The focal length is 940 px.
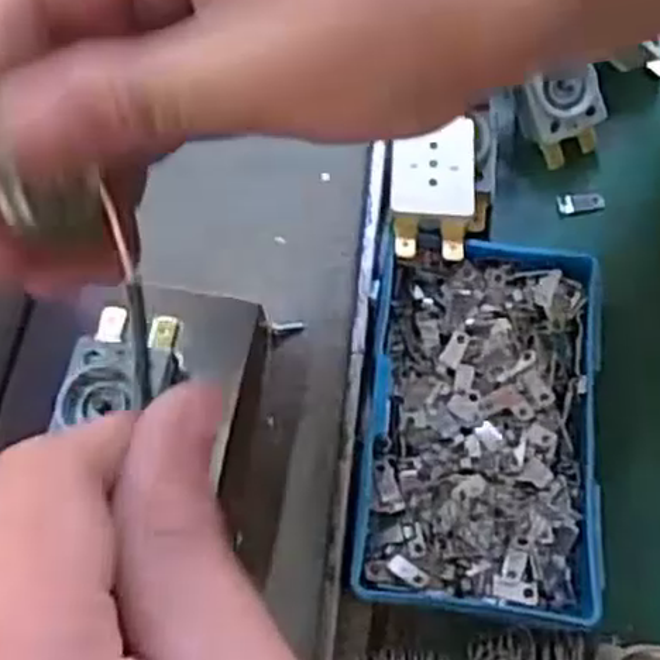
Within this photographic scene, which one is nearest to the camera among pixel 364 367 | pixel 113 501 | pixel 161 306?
pixel 113 501

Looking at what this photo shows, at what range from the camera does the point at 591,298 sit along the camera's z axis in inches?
12.14

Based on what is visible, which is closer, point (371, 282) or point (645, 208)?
point (371, 282)

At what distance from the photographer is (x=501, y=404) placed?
1.019ft

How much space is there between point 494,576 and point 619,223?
137 mm

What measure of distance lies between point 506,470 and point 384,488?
40 mm

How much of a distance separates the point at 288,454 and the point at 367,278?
0.06m

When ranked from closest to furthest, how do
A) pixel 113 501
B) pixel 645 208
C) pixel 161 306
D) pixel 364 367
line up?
pixel 113 501, pixel 161 306, pixel 364 367, pixel 645 208

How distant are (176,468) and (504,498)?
0.16 m

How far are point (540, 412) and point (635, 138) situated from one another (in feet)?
0.36

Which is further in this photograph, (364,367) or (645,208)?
(645,208)

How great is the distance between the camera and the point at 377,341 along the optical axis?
306mm

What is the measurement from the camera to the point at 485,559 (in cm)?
29.2

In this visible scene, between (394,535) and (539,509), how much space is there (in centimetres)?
4.6

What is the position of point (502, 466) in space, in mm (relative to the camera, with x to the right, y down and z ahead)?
(54, 42, 304)

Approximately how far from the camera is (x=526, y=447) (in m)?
0.31

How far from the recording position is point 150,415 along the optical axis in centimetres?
16.8

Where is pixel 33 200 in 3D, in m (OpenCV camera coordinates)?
(-0.058, -0.025, 0.182)

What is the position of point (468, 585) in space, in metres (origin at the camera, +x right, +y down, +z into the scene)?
(0.041, 0.074, 0.289)

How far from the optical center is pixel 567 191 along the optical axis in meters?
0.34

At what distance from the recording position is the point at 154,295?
275 mm

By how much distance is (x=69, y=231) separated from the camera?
190 mm

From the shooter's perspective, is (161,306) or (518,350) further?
(518,350)
